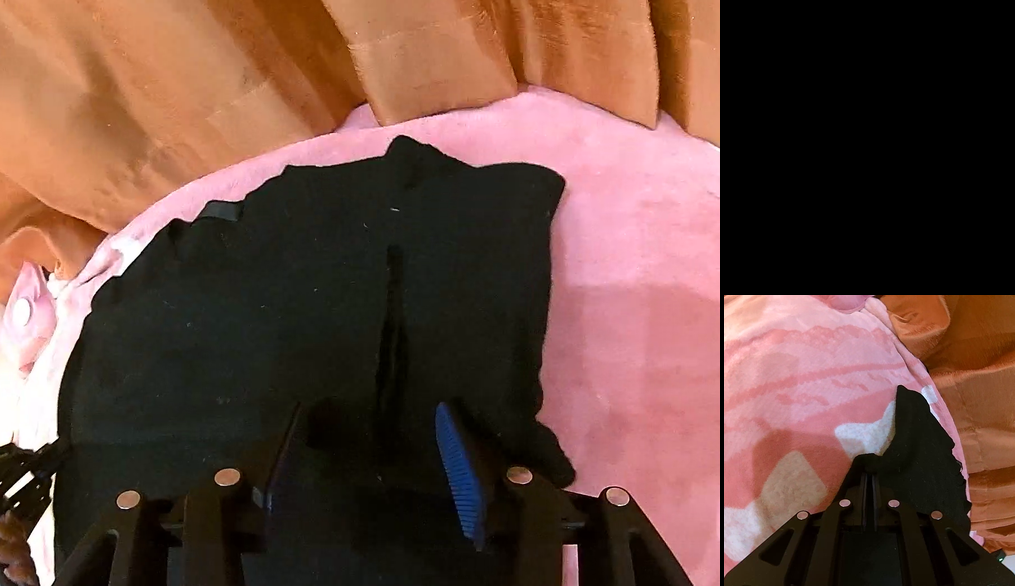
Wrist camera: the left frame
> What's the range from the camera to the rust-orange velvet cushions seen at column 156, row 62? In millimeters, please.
The depth is 200 millimeters.
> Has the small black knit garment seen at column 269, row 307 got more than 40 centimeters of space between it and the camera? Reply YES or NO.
NO.
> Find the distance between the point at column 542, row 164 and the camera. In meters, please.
The depth is 0.157 meters.
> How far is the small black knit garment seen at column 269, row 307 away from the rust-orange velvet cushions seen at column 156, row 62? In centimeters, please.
The distance is about 23.9 centimeters.
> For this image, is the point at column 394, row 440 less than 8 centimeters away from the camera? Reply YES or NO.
NO.
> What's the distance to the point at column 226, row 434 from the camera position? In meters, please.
About 0.143 meters.
